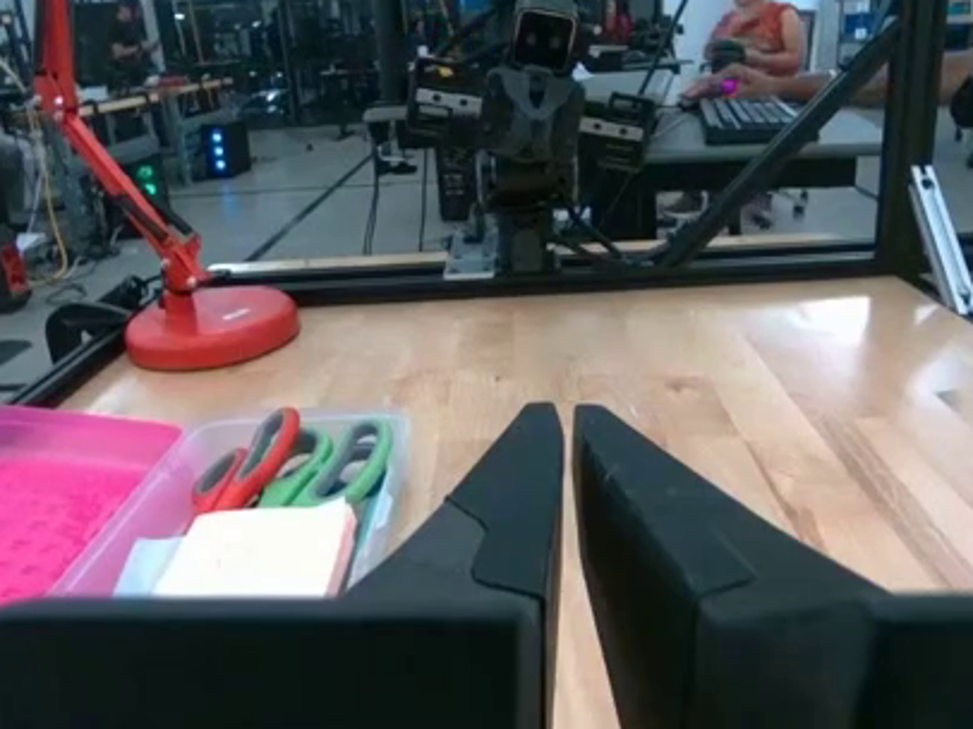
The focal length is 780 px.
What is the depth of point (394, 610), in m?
0.036
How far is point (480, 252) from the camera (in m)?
0.829
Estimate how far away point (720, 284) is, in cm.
75.4
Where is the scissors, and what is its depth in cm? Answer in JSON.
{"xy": [243, 471], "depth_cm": 40.6}
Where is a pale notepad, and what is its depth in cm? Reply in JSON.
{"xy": [255, 552], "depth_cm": 33.2}
